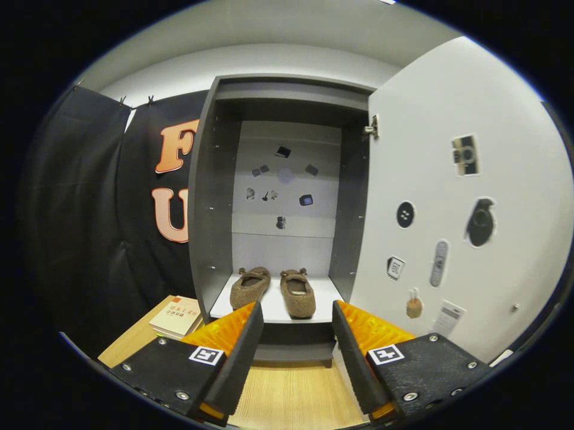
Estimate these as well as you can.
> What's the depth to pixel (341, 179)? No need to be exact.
25 inches
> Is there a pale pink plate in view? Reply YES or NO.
NO
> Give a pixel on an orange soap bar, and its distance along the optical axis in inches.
not in this picture
